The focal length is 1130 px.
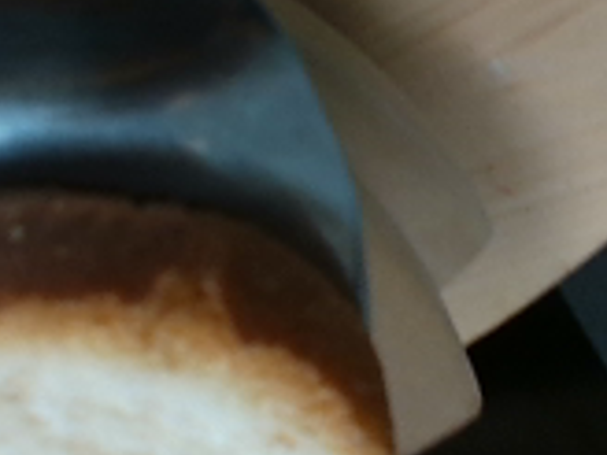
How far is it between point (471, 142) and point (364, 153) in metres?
0.03

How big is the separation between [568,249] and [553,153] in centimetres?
1.7

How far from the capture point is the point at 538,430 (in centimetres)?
15.8

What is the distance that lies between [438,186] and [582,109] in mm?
29

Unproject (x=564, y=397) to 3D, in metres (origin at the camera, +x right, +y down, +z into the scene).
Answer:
(0.036, 0.023, 0.162)

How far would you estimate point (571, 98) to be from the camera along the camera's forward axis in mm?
144

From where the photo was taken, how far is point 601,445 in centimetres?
15.6

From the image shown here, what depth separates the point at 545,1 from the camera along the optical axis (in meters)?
0.14

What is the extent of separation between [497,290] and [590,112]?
0.096ft

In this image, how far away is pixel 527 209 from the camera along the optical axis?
0.15 meters

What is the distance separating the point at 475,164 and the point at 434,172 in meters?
0.02

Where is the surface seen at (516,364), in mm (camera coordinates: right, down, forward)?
(30, 19, 166)

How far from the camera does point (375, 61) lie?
5.30 inches

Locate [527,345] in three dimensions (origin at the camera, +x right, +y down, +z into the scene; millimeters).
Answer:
(32, 17, 168)

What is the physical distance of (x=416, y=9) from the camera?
0.432ft

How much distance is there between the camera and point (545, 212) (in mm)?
155

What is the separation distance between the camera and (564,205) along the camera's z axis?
15.5 cm
